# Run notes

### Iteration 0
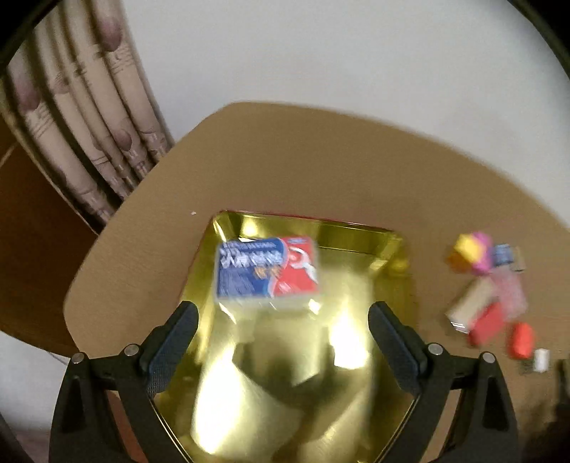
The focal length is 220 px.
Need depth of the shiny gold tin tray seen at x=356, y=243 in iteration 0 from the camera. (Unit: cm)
21.0 cm.

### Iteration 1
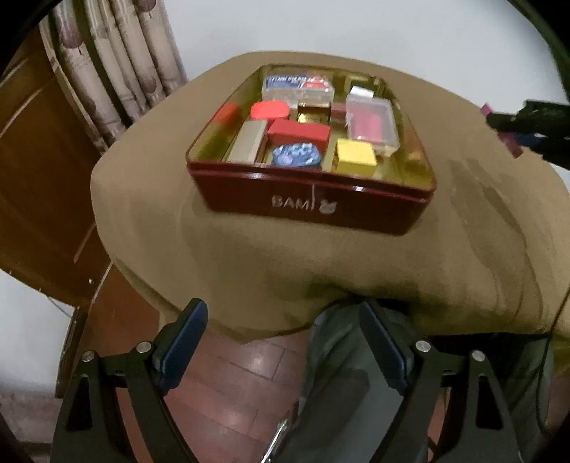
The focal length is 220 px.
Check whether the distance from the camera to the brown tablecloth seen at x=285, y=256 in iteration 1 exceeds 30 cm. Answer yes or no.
No.
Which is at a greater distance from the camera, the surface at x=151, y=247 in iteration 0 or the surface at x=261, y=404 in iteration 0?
The surface at x=151, y=247 in iteration 0.
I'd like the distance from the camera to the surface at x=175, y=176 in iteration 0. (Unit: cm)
31.4 cm.
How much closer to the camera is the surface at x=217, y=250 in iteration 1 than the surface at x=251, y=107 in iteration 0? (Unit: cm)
24.7 cm.
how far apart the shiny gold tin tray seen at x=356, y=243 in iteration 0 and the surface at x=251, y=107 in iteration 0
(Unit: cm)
40.9 cm.
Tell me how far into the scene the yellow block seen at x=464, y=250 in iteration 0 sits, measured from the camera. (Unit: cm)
19.2 cm.
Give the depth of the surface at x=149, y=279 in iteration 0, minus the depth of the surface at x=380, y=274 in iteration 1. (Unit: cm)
7.2 cm.
